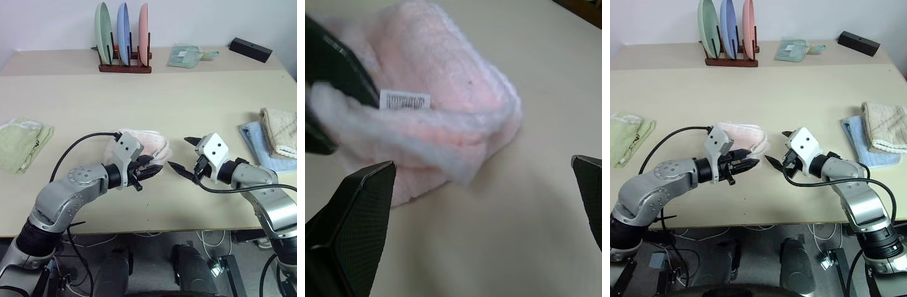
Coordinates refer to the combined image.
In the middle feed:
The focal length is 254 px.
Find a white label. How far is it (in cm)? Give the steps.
Location: (405, 101)
Edges: (380, 99), (430, 99)
Apparent size = 430 - 380 = 50 px
Real size ~ 2.5 cm
Depth = focal length * real size / apparent size = 254 * 2.5 / 50 = 12.7 cm
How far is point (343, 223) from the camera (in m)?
0.06
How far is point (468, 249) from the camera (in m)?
0.13
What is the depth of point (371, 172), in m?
0.08
